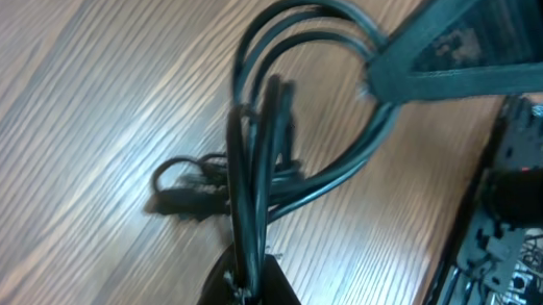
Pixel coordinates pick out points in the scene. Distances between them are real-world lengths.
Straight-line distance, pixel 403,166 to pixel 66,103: 36.9 centimeters.
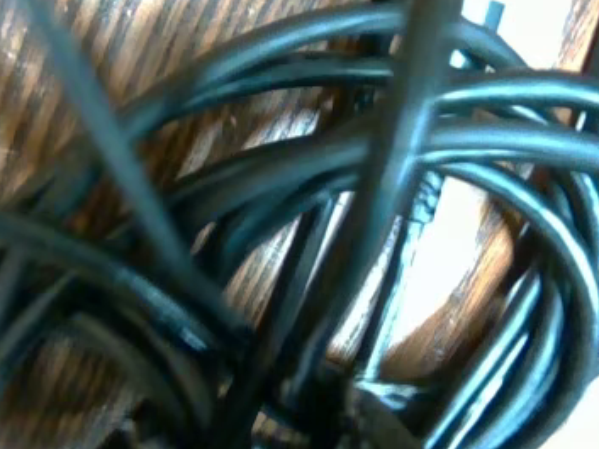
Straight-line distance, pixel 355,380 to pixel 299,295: 2.6 centimeters.
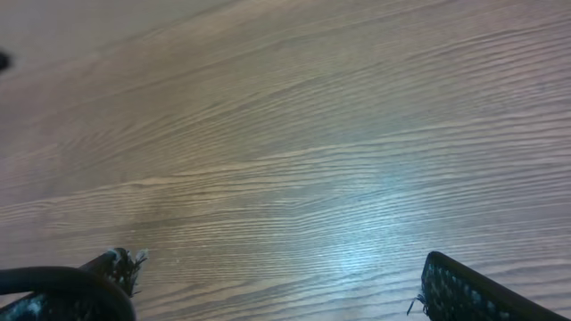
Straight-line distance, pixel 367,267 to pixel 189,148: 31.7 centimeters.
